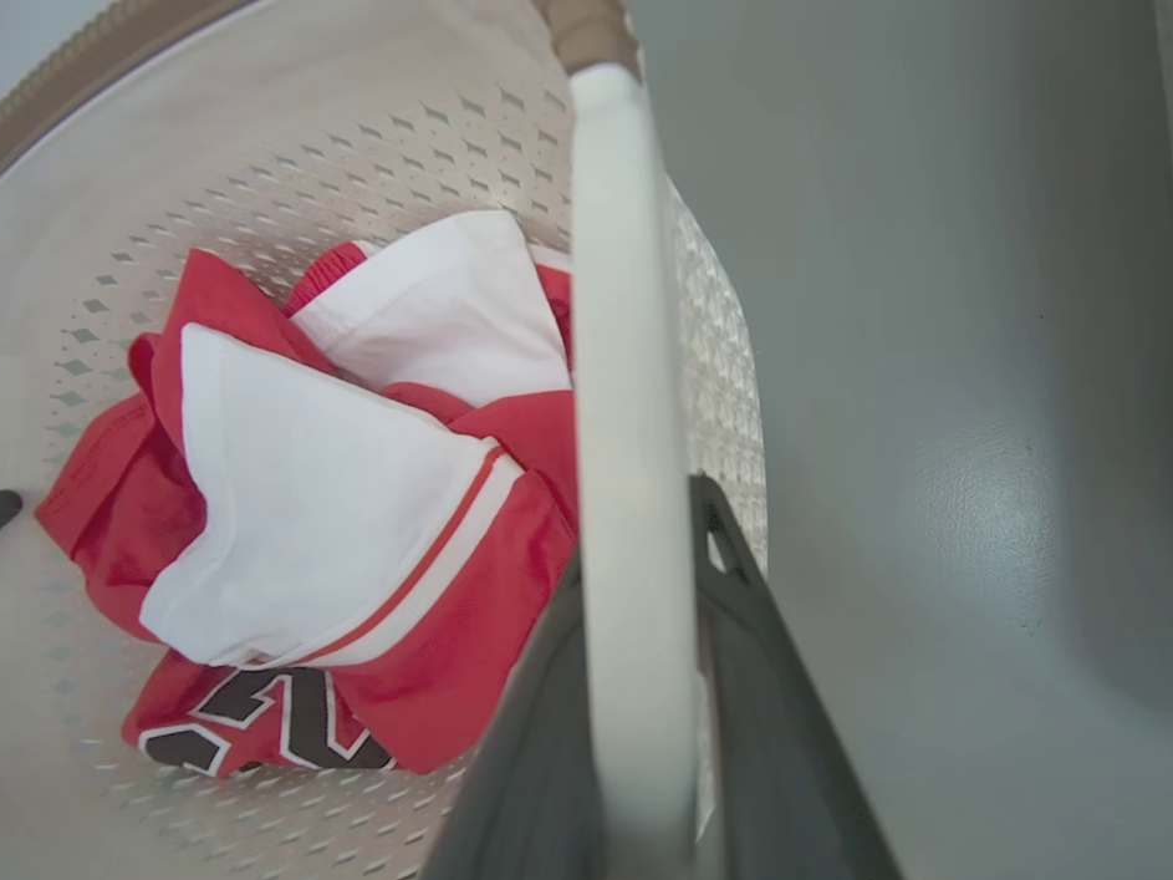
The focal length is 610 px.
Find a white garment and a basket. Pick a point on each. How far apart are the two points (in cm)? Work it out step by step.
White garment: at (434, 319), depth ≈ 20.2 cm
Basket: at (264, 128), depth ≈ 16.6 cm
Gap in the image plane ≈ 5.9 cm
Depth gap = 20.2 - 16.6 = 3.6 cm
Total distance = sqrt(gap in the image plane^2 + depth gap^2) = sqrt(5.9^2 + 3.6^2) = 6.9 cm
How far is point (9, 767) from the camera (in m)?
0.19
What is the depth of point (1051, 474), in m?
0.18
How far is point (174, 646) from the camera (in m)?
0.21
